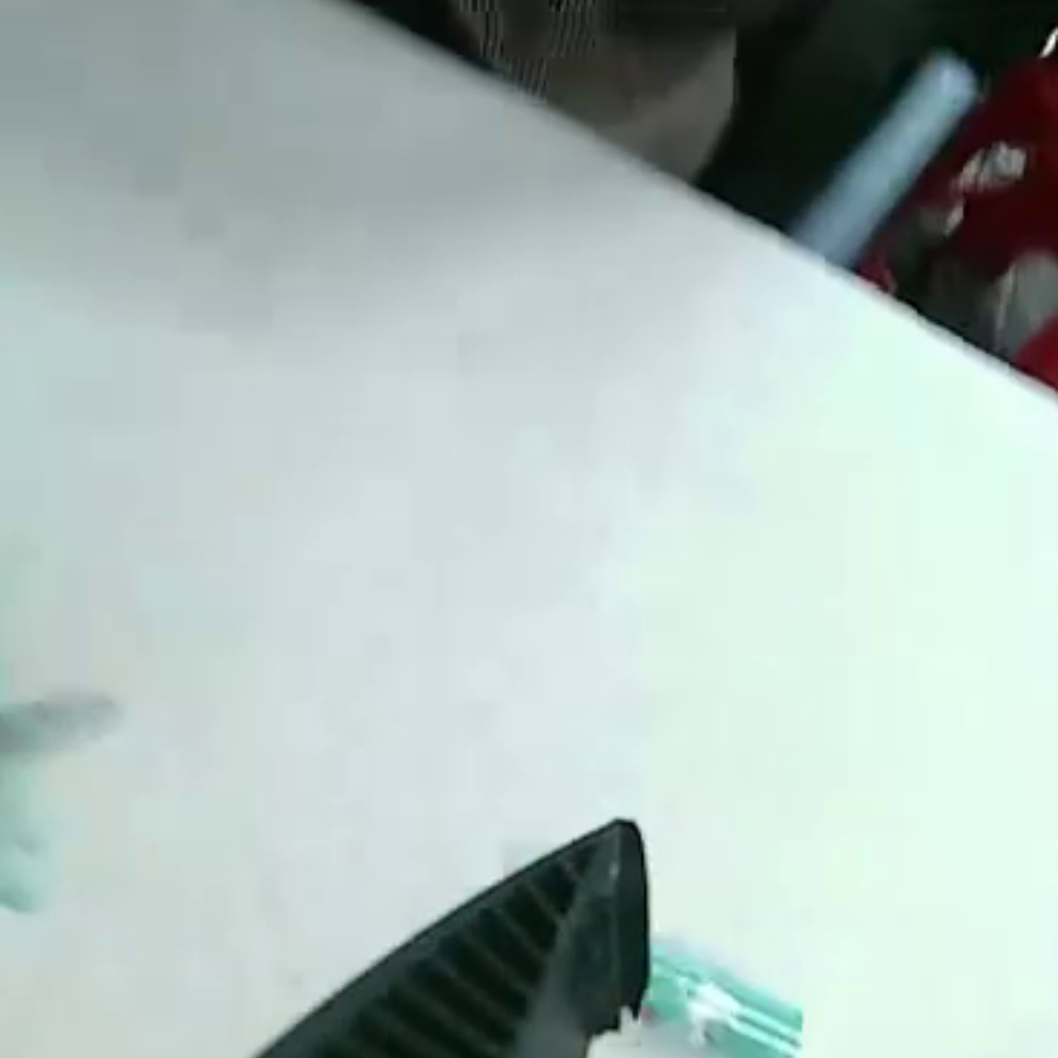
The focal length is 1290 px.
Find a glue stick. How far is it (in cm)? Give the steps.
Pixel: (723, 1016)
Opposite edges: (704, 1047), (737, 977)
Size in the image = √((737 − 704)² + (1047 − 977)²) = 77 px
Physical size ≈ 2.0 cm
Distance = focal length × physical size / size in the image = 1290 × 2.0 / 77 = 33.5 cm
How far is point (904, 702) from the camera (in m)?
0.394
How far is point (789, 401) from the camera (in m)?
0.423
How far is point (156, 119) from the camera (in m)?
0.374
